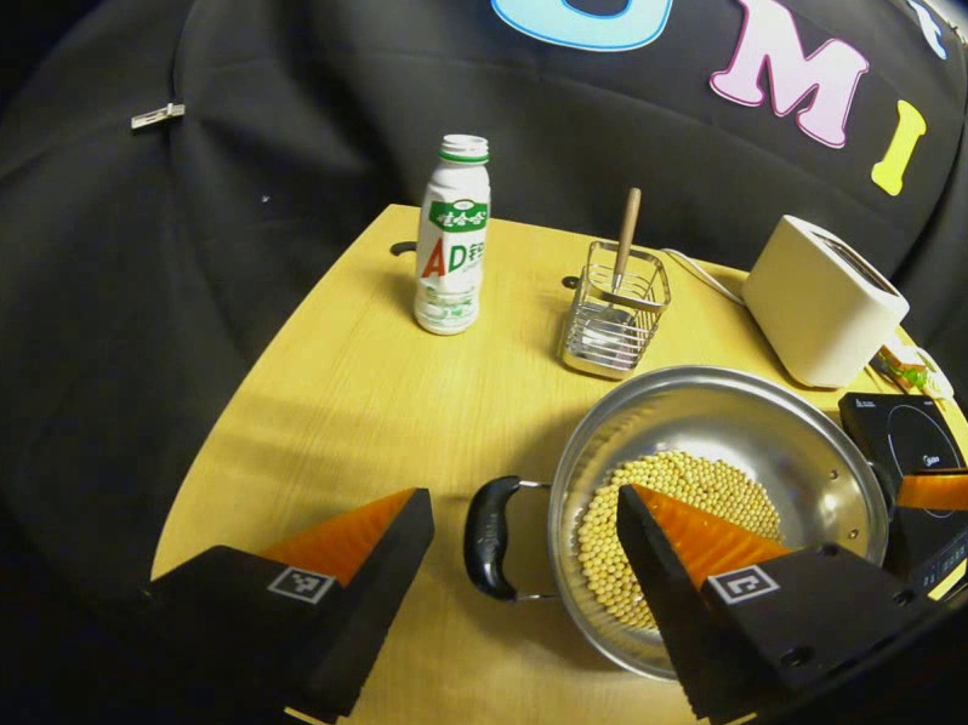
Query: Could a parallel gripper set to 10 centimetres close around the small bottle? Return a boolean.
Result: True
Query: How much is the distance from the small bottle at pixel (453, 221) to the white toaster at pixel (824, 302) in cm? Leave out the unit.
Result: 42.0
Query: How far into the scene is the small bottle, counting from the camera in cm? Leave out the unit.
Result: 28.9
